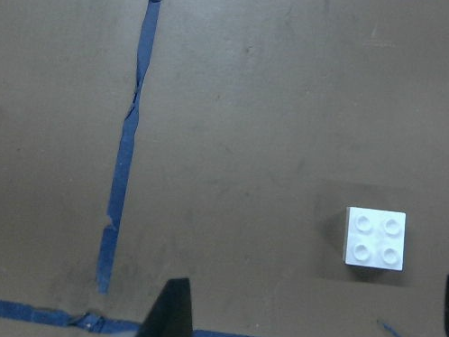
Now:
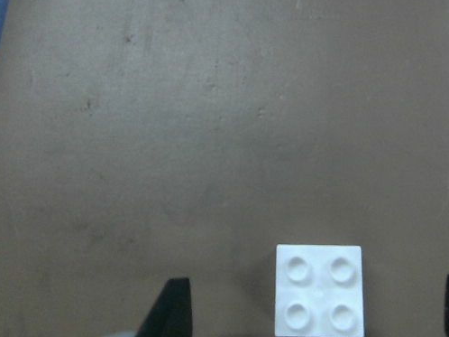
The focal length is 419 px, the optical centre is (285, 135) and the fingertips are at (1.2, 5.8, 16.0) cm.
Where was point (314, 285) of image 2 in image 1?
[373, 235]
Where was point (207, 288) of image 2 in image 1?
[297, 229]
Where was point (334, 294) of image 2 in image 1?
[385, 241]
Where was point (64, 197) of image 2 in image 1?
[201, 160]
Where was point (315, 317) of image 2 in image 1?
[372, 254]
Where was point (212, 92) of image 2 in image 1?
[306, 95]
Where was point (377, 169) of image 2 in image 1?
[419, 161]
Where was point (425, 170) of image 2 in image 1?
out of view
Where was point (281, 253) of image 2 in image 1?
[353, 212]
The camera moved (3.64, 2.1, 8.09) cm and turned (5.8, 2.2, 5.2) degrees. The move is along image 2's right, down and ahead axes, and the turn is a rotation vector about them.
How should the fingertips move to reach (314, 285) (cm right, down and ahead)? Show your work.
Match in image 1: (373, 235)
Lens distortion: small
With the camera's turn undone = (373, 235) rotated by (-5.8, -2.2, -5.2) degrees = (369, 272)
Disparity in x = 369 - 314 = 55 px
Pixels from centre = 369 - 285 = 84 px
Depth = (focal length * move right - pixels from centre * move ahead) / disparity = (419 * 3.64 - 84 * 8.09) / 55 = (1525.16 - 679.56) / 55 = 845.6 / 55 = 15.4 cm
Right of the camera = (x - centre x) * depth / focal length = (314 - 285) * 15.4 / 419 = 1.1 cm
Down from the camera = (y - centre y) * depth / focal length = (285 - 135) * 15.4 / 419 = 5.5 cm
From the fingertips = (right, down, depth) - fingertips = (1.1, 5.5, 15.4) - (1.2, 5.8, 16.0) = (-0.1, -0.3, -0.6) cm
Would the fingertips close on that exact spot? yes
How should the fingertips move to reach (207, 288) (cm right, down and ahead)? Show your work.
Match in image 1: (297, 229)
Lens distortion: small
With the camera's turn undone = (297, 229) rotated by (-5.8, -2.2, -5.2) degrees = (292, 274)
Disparity in x = 292 - 207 = 85 px
Pixels from centre = 292 - 285 = 7 px
Depth = (focal length * move right - pixels from centre * move ahead) / disparity = (419 * 3.64 - 7 * 8.09) / 85 = (1525.16 - 56.63) / 85 = 1468.53 / 85 = 17.3 cm
Right of the camera = (x - centre x) * depth / focal length = (207 - 285) * 17.3 / 419 = -3.2 cm
Down from the camera = (y - centre y) * depth / focal length = (288 - 135) * 17.3 / 419 = 6.3 cm
From the fingertips = (right, down, depth) - fingertips = (-3.2, 6.3, 17.3) - (1.2, 5.8, 16.0) = (-4.4, 0.5, 1.3) cm
Would the fingertips close on that exact spot? maybe
